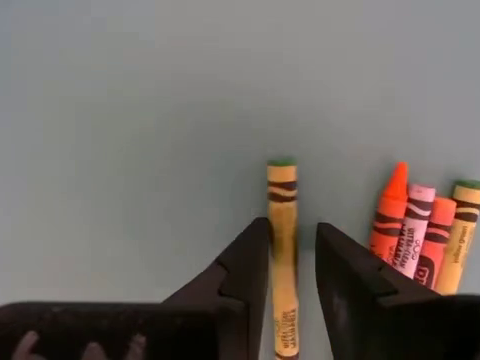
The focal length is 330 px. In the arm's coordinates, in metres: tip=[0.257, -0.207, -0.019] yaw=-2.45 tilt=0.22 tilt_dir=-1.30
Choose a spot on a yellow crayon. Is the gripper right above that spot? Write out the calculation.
Yellow crayon: at (282, 204)
Spot straight below the gripper: (286, 237)
Gap right in the picture ≈ -0.004 m
Gap up in the picture ≈ 0.015 m
Picture right, in the arm's axes = (cos(yaw), sin(yaw)) = (cos(-2.45), sin(-2.45)) = (-0.770, -0.638)
Picture up, in the arm's axes = (-sin(yaw), cos(yaw)) = (0.638, -0.770)
Move = gap right · picture right + gap up · picture up = -0.004 · (-0.770, -0.638) + 0.015 · (0.638, -0.770) = (0.013, -0.009) m
New position = tip + move = (0.257, -0.207) + (0.013, -0.009) = (0.270, -0.216) m
Distance to move = √(0.013² + (-0.009)²) = 0.016 m
Lined up (within 0.02 m)? 0.016 < 0.02, so yes
